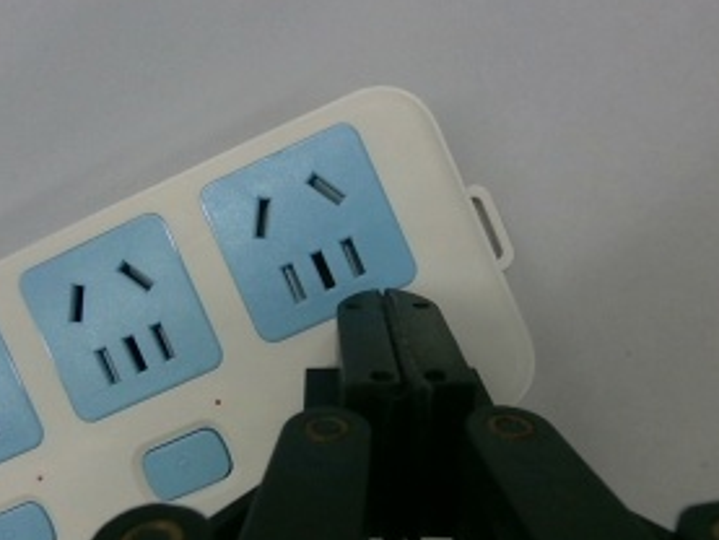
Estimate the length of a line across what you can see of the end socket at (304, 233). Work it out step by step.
True size ≈ 3.4 cm
Opposite edges: (229, 268), (385, 197)
Size in the image = sqrt((385 - 229)^2 + (268 - 197)^2) = 171 px
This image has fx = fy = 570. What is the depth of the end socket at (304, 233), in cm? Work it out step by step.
Depth = focal length * true size / size in the image = 570 * 3.4 / 171 = 11.3 cm
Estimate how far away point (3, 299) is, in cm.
11.7
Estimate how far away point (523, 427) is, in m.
0.072
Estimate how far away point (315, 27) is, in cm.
14.0
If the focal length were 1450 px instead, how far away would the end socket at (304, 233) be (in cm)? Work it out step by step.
Depth = focal length * true size / size in the image = 1450 * 3.4 / 171 = 28.8 cm
